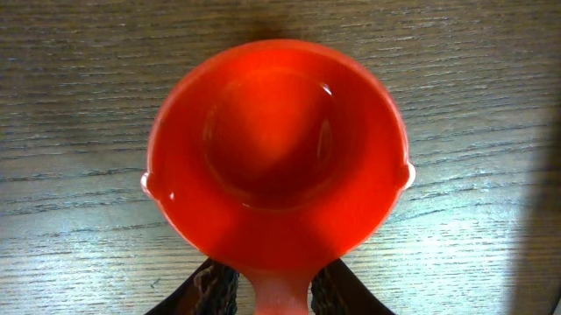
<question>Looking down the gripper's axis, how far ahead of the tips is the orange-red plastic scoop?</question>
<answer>0.011 metres.</answer>
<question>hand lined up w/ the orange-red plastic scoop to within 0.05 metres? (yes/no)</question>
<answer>Yes.</answer>
